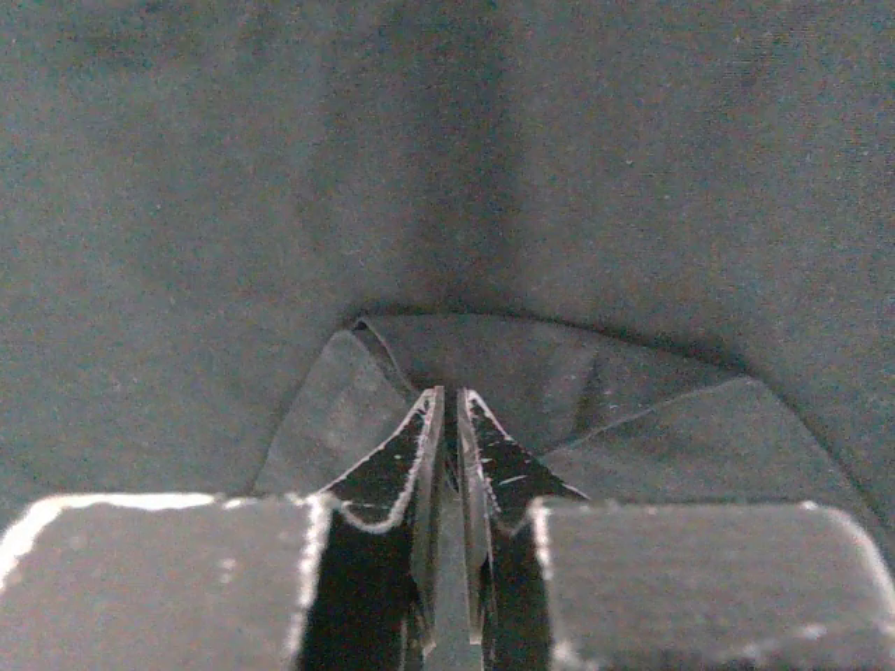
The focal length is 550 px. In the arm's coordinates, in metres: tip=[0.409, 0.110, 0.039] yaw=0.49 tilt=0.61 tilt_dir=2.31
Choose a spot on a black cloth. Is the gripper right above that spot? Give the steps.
Black cloth: pixel (210, 211)
Going straight down, the gripper lands at: (460, 373)
Gap right in the picture ≈ -0.088 m
Gap up in the picture ≈ 0.046 m
Picture right, in the arm's axes = (cos(yaw), sin(yaw)) = (cos(0.49), sin(0.49)) = (0.882, 0.471)
Picture up, in the arm's axes = (-sin(yaw), cos(yaw)) = (-0.471, 0.882)
Move = gap right · picture right + gap up · picture up = -0.088 · (0.882, 0.471) + 0.046 · (-0.471, 0.882) = (-0.099, -0.001) m
Goal = tip + move = (0.409, 0.110) + (-0.099, -0.001) = (0.310, 0.109) m
Distance to move = √((-0.099)² + (-0.001)²) = 0.099 m
Lined up (within 0.02 m)? 0.099 ≥ 0.02, so no
